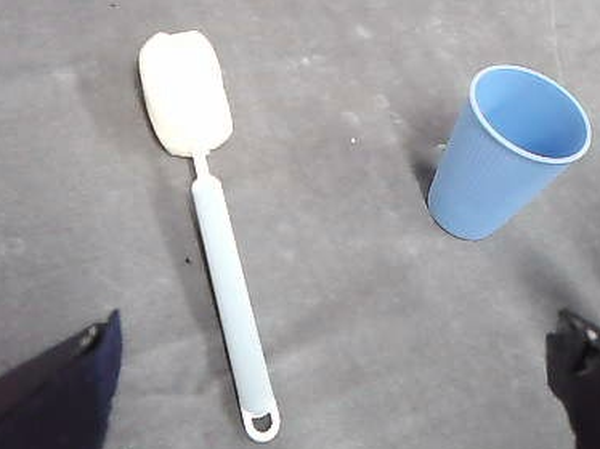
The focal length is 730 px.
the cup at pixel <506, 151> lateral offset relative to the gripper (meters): right by 0.10
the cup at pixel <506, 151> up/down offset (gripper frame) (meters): down by 0.06
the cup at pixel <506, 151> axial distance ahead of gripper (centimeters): 30
